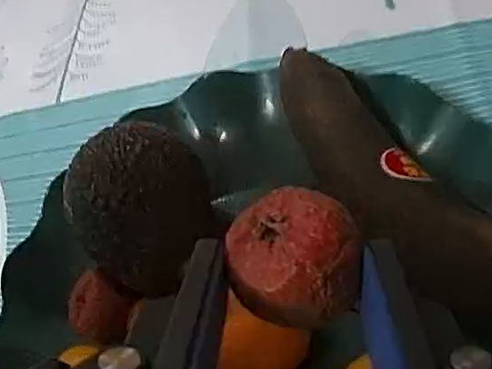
Q1. Would taping a card over the right half of the image leave the avocado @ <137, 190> mostly uncovered?
A1. yes

Q2. Which side edge of the image does the avocado fail to be nearer to than the brownish-red fruit @ <292, 250>, right or left?
A2. right

Q3. If the camera fired its flash, would the brownish-red fruit @ <292, 250> catch less of that light than the avocado?
A3. no

Q4. Towing the brownish-red fruit @ <292, 250> and the avocado away from the lens together, is the brownish-red fruit @ <292, 250> the trailing one?
A4. yes

